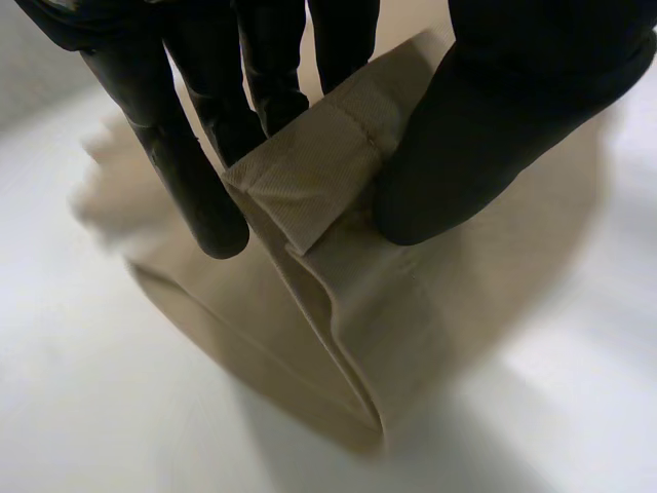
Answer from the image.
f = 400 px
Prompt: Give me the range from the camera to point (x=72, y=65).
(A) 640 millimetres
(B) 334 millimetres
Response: A

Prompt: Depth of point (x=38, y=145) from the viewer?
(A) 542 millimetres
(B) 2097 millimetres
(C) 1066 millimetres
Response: A

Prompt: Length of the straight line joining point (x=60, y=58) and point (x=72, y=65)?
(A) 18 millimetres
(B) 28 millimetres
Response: A

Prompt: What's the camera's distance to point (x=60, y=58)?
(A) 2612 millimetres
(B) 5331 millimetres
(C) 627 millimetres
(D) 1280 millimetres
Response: C

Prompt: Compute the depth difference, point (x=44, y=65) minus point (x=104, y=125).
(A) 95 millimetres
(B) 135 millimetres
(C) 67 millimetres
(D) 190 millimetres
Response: A

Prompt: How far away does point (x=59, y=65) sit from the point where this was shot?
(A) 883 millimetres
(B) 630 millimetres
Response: B

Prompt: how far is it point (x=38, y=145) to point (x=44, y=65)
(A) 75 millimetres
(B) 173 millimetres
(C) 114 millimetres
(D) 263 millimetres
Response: B

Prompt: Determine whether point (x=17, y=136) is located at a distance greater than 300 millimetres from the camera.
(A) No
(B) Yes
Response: B

